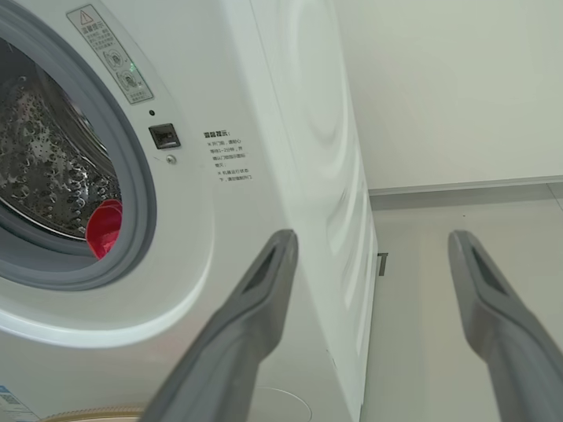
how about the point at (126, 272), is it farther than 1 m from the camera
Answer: nope
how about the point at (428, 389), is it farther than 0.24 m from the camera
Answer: yep
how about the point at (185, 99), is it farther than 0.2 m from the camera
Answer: yep
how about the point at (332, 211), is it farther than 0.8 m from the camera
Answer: nope
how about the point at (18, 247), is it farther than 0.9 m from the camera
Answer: nope
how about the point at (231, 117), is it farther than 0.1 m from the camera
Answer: yep
